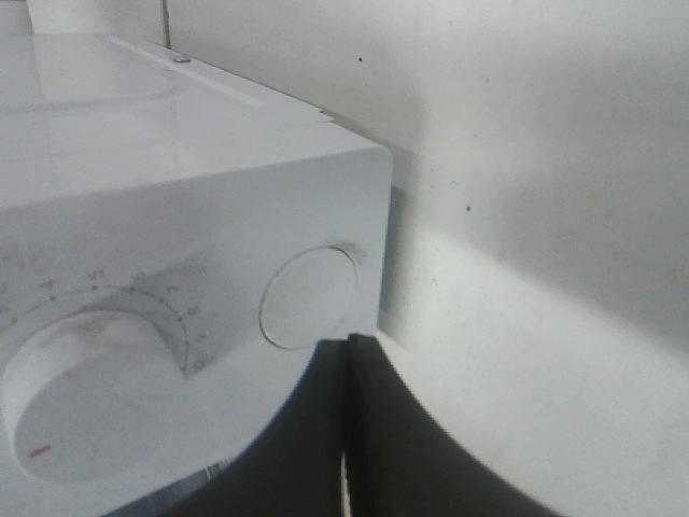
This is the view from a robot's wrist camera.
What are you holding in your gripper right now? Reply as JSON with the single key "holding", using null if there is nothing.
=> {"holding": null}
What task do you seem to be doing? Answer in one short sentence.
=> I seem to be reaching to press the round button on a white appliance.
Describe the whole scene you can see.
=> A white, box-shaped appliance fills the left side of the view, with a large round dial that has a red mark and a flat round button on its front panel. It sits against a plain pale surface with a few small dark specks and a soft shadow. Dark gripper fingers reach in from the bottom, close to the front panel.
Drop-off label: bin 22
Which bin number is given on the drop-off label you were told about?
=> Bin 22
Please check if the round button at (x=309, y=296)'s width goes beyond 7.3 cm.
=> no
